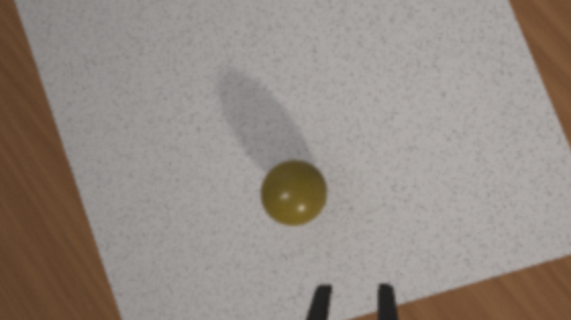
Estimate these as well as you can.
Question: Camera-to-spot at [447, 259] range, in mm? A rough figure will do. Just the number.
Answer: 298

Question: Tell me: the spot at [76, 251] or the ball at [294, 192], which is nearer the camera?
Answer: ball at [294, 192]

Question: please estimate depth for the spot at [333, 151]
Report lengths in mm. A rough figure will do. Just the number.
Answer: 329

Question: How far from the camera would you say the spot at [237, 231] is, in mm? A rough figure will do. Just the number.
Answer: 373

